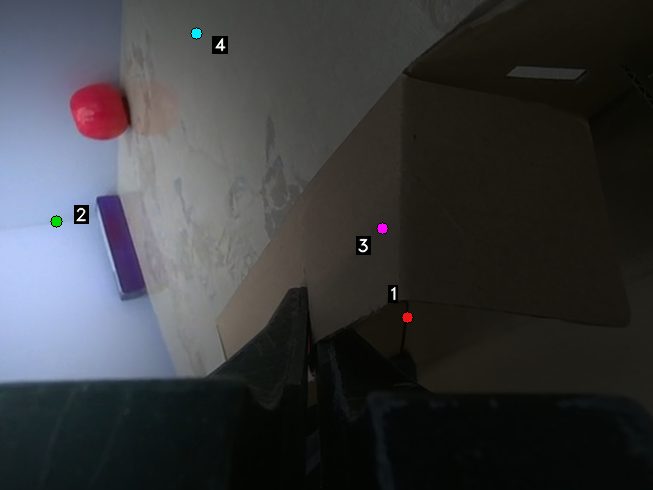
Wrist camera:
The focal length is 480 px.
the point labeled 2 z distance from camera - 872 millimetres
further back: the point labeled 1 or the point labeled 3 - the point labeled 1
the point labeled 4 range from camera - 406 millimetres
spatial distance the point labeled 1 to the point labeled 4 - 310 millimetres
